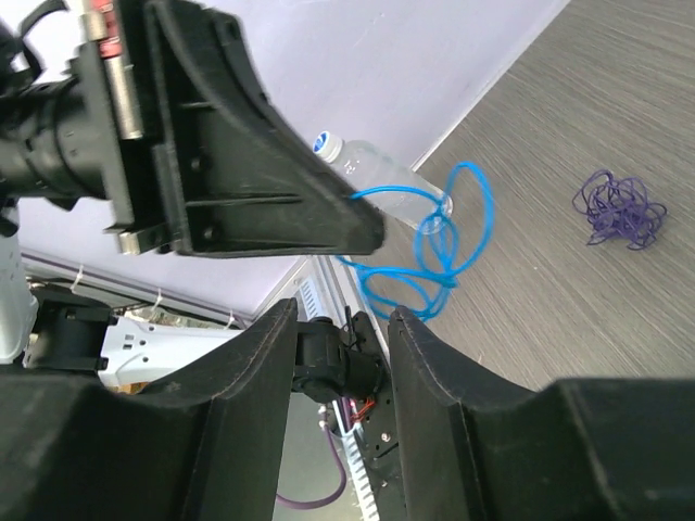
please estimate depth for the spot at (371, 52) 59.9 cm
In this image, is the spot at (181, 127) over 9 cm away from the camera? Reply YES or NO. YES
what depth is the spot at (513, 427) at 4.6 cm
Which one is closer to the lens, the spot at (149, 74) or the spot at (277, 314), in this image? the spot at (277, 314)
